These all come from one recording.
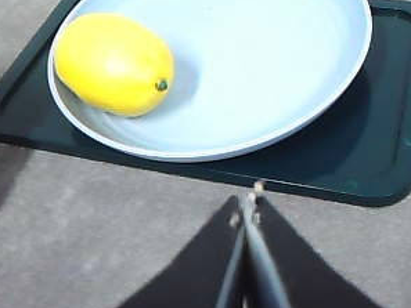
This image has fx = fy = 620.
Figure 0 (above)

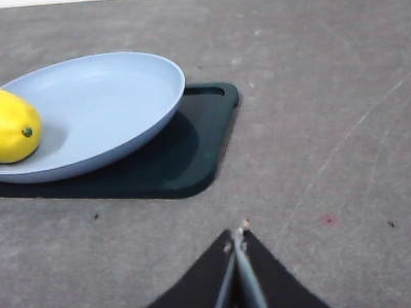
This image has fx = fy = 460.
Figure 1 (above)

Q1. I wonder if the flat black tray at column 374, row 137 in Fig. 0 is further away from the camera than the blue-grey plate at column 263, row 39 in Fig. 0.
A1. No

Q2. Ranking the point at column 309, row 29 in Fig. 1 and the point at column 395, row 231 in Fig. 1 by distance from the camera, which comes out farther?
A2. The point at column 309, row 29 in Fig. 1

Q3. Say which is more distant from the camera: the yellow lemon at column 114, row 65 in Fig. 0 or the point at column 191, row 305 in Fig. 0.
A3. The yellow lemon at column 114, row 65 in Fig. 0

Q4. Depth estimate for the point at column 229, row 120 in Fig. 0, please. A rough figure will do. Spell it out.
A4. Three hundred sixty-two millimetres

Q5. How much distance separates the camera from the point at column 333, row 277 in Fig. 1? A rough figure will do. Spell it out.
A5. Two hundred fifty-six millimetres

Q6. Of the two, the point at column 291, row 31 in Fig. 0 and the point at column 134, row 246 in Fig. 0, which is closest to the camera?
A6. The point at column 134, row 246 in Fig. 0

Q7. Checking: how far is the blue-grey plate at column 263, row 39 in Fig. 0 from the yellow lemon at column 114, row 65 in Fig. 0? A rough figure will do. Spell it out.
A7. One hundred eight millimetres

